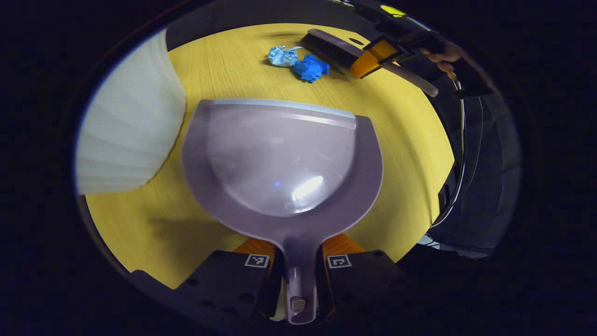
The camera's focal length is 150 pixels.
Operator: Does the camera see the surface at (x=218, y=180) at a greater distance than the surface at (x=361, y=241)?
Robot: no
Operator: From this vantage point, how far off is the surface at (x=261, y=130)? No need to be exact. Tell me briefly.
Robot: Around 5 inches.
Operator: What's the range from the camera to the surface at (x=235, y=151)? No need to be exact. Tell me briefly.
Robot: I'd say 5 inches.
